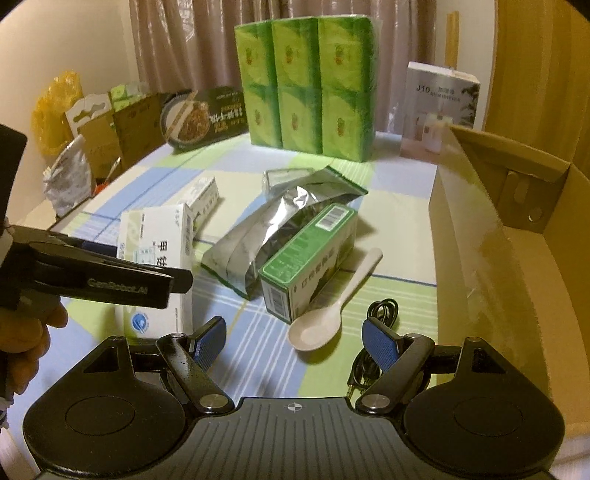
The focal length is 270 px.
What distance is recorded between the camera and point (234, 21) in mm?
1048

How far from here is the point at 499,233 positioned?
121 mm

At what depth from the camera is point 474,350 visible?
0.07m

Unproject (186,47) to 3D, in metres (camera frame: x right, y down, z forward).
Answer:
(-0.636, -1.228, 1.201)

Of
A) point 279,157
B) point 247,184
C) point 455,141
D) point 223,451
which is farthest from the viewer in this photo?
point 279,157

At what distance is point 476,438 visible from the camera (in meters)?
0.04

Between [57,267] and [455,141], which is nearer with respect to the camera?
[57,267]

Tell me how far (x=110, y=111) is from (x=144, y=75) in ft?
1.92

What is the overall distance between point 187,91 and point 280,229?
5.131ft

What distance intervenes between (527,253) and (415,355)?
345 mm

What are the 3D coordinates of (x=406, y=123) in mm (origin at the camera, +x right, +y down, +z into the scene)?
(205, -240, 434)

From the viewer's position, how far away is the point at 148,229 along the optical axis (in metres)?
0.23

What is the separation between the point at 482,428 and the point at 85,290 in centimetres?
15.6

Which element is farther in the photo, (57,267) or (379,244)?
(379,244)

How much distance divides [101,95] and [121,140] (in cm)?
52.4

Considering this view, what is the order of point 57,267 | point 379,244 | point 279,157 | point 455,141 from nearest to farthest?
point 57,267 < point 455,141 < point 379,244 < point 279,157

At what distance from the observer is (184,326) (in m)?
0.21

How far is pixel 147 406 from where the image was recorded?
0.05 metres

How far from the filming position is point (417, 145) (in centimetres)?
45.0

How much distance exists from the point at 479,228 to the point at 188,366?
0.18 m

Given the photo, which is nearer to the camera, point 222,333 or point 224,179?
point 222,333

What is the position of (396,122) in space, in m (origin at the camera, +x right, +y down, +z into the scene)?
(0.524, -0.679, 1.228)

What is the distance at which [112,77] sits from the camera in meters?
1.24
